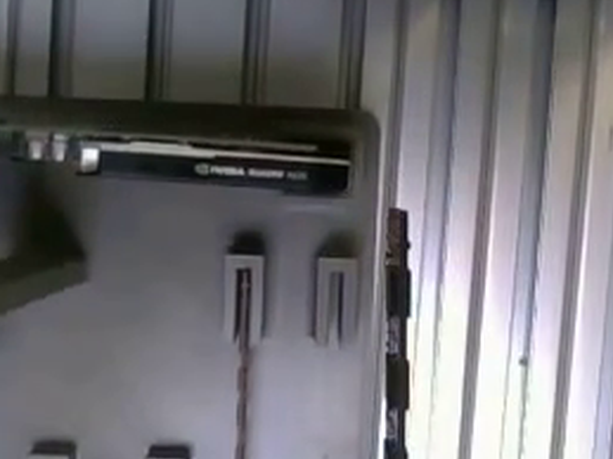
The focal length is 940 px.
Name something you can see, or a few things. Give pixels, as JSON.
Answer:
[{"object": "ram", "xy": [394, 365]}]

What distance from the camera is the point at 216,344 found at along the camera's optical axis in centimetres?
38.1

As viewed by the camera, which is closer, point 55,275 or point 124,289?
point 55,275

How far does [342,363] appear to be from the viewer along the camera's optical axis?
15.08 inches

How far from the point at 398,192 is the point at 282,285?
0.199 feet

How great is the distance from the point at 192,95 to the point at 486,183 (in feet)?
0.41

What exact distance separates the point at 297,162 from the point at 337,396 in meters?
0.12

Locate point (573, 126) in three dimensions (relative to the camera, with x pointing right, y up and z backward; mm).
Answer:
(111, 42, -385)

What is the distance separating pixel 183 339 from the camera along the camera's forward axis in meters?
0.38

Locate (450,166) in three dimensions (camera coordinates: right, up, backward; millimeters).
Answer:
(59, 26, -385)

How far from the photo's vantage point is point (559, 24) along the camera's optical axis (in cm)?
38.2

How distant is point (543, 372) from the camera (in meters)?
0.39

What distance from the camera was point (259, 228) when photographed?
14.93 inches

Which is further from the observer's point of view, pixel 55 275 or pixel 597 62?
pixel 597 62

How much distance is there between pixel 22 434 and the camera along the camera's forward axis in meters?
0.38

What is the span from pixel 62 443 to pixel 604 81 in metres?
0.27

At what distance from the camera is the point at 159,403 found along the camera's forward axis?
1.254 ft
